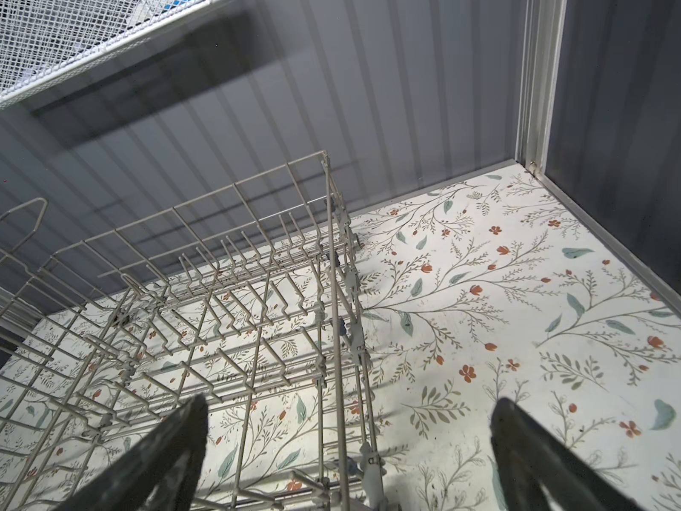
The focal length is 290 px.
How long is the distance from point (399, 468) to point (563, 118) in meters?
0.508

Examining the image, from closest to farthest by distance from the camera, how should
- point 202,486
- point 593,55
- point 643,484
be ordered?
point 202,486 < point 643,484 < point 593,55

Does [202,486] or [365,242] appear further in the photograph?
[365,242]

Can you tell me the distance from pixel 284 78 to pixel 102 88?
0.905 feet

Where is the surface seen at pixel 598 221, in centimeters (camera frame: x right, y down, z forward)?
(38.9, -4.8, 41.4)

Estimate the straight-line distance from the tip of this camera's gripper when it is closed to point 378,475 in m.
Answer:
0.152

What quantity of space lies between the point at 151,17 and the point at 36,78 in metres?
0.150

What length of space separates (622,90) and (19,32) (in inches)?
26.54

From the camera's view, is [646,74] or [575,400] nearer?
[575,400]

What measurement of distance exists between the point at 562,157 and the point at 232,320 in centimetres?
59.7

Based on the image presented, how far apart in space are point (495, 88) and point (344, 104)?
253 millimetres

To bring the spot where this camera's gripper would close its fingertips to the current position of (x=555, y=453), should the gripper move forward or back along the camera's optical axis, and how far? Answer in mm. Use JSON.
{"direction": "back", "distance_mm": 28}

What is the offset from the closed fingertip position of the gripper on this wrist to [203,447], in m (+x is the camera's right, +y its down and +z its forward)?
(-0.044, 0.002, -0.011)

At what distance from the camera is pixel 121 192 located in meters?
0.559

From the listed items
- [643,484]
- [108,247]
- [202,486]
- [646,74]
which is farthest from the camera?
[108,247]

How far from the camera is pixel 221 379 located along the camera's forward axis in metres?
0.415

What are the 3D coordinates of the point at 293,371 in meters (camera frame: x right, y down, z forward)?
(-0.061, 0.143, 0.382)

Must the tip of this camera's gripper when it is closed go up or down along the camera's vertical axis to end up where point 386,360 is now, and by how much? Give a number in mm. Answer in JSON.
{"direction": "down", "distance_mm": 70}

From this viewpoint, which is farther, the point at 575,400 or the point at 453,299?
the point at 453,299

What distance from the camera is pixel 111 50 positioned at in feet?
1.007

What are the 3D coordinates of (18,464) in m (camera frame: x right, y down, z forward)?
(-0.468, 0.285, 0.440)

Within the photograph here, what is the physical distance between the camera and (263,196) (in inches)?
22.69

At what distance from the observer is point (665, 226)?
30.9 centimetres

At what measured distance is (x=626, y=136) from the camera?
326 millimetres

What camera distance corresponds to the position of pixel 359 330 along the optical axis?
0.293m

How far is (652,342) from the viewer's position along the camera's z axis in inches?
10.47

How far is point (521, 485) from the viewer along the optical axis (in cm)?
8.1
